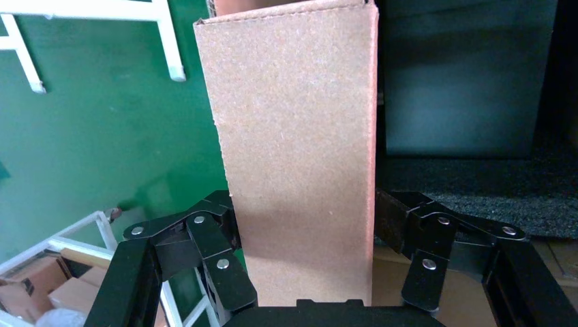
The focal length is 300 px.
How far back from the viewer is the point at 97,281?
1201 millimetres

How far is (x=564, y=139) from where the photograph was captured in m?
0.357

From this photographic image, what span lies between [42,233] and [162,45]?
248.2 cm

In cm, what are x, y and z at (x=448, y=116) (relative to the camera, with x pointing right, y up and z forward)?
(18.5, 6.0, 34.5)

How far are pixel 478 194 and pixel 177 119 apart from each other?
1.442 m

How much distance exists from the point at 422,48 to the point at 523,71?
0.331ft

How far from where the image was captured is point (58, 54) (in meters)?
1.590

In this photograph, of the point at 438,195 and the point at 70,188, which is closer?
the point at 438,195

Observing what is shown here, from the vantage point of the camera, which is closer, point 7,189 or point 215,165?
point 215,165

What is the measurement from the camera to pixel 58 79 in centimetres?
168.3

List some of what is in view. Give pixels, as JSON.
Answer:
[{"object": "box", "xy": [300, 157]}]

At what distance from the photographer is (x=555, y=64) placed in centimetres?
36.9

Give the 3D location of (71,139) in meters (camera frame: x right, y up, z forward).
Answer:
(-1.412, 0.176, 1.906)

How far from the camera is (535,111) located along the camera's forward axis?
312mm

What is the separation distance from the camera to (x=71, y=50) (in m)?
1.539

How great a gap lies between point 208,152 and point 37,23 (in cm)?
113.4

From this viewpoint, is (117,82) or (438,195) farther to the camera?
(117,82)

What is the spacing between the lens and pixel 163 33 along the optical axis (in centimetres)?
130.2
